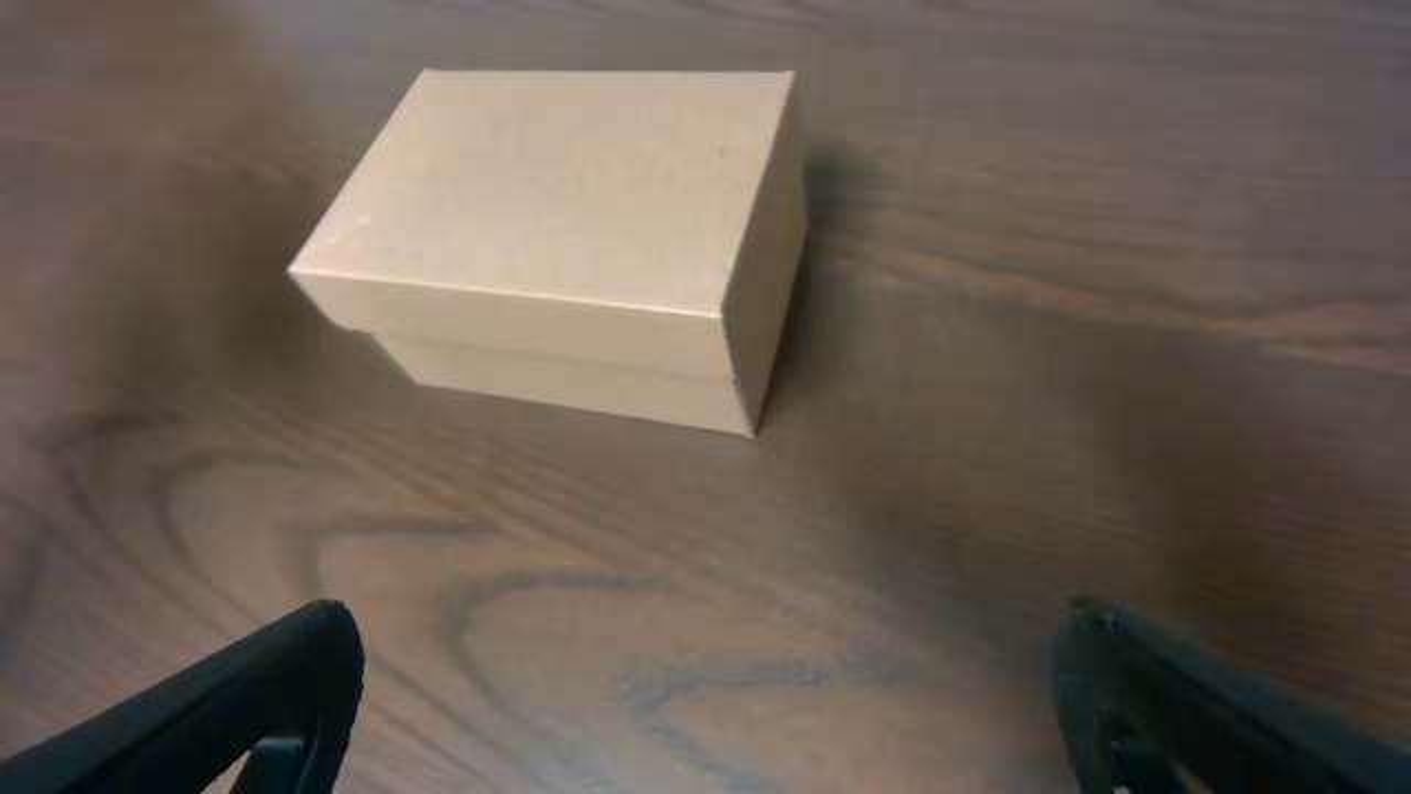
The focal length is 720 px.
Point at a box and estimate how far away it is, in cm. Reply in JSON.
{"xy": [556, 243], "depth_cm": 28.1}
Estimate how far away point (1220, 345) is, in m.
0.314
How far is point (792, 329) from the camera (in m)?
0.362
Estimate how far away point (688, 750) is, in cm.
27.4
